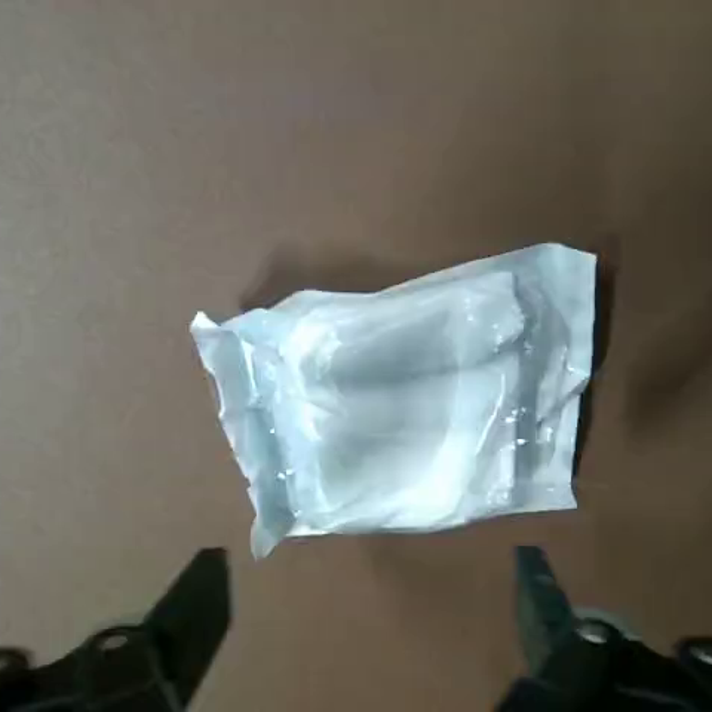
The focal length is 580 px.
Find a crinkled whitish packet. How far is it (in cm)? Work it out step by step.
Location: (401, 398)
Edges: (229, 441), (591, 369)
Apparent span = sqrt((591 - 229)^2 + (441 - 369)^2) = 369 px
Physical span ≈ 11.1 cm
Distance = focal length * physical span / apparent span = 580 * 11.1 / 369 = 17.4 cm
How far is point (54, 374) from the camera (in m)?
0.162
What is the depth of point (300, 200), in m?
0.144
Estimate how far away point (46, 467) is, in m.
0.178
